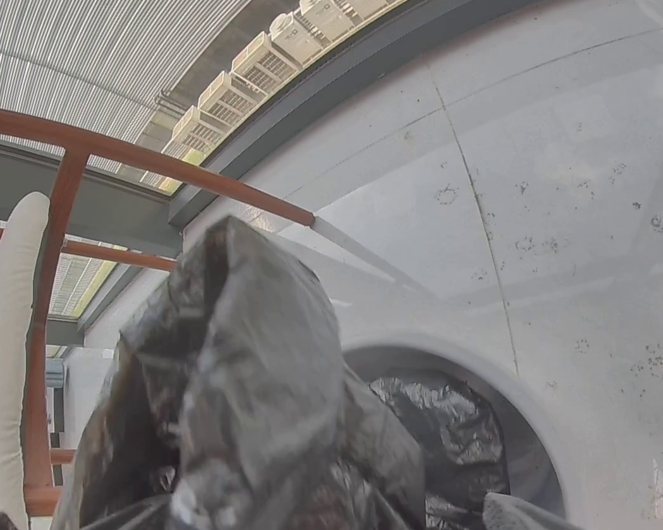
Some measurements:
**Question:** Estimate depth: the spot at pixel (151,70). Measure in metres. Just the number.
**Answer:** 0.592

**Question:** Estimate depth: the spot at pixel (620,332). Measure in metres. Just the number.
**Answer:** 0.272

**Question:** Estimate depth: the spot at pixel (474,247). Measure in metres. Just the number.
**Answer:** 0.405

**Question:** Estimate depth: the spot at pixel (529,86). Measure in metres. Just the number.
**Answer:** 0.409

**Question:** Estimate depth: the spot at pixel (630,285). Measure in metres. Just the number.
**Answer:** 0.279

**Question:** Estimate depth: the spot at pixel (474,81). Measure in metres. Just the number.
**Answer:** 0.468

